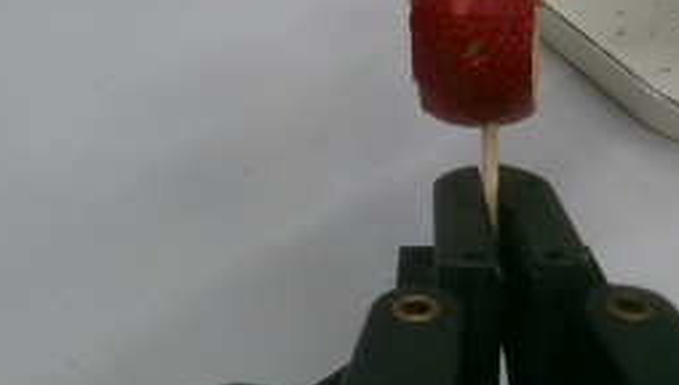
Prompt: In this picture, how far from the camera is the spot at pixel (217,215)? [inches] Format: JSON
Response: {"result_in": 6.2}

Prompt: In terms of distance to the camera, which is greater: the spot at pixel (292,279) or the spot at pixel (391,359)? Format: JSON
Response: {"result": "spot at pixel (292,279)"}

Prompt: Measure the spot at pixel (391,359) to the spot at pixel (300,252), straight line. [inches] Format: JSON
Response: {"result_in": 3.6}

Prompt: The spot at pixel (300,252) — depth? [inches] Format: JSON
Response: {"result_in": 6.0}

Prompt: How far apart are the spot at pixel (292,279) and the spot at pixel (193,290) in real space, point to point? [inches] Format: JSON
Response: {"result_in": 0.9}

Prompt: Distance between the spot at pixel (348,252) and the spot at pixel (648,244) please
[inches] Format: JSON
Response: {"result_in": 3.2}

